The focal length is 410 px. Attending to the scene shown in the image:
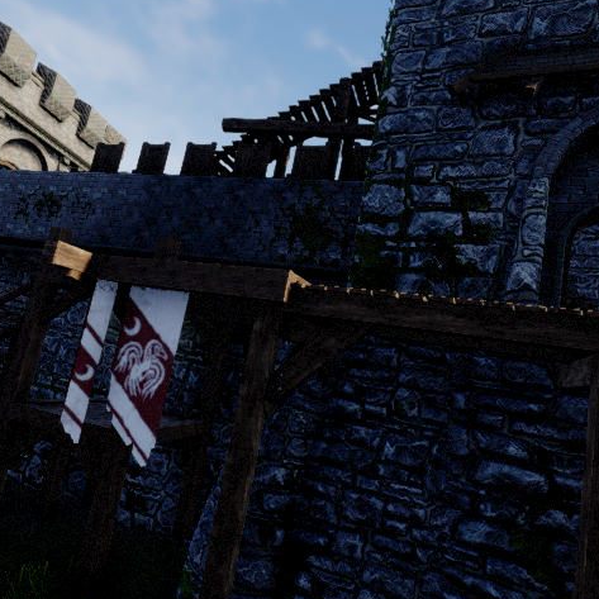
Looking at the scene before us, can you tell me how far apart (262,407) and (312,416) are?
6.65ft

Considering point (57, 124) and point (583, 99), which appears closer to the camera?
point (583, 99)

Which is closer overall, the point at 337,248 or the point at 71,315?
the point at 337,248

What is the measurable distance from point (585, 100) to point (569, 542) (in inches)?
289

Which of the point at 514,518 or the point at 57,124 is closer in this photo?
the point at 514,518

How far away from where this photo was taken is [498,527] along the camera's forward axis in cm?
561

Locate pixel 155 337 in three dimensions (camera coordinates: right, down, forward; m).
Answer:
(-2.27, 0.61, 6.58)

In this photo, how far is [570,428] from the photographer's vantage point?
5.74 meters

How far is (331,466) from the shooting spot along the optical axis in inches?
268

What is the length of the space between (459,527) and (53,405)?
9251 millimetres

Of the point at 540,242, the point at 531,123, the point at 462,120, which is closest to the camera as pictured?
the point at 540,242

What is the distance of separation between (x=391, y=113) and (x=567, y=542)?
8262 mm

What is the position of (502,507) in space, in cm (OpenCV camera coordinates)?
(298, 305, 570)

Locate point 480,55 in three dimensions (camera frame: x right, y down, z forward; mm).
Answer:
(3704, -4966, 8129)

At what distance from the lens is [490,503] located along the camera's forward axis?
5.75 metres

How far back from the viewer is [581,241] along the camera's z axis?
1359cm

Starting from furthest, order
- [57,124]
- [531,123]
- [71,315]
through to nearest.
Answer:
[57,124] > [71,315] > [531,123]

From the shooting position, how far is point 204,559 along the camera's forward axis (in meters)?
6.67

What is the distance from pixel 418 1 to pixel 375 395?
8646mm

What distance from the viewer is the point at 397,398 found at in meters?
6.84

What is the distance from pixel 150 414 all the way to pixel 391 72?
844cm

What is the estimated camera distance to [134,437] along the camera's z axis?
633 centimetres

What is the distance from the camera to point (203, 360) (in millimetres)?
11962
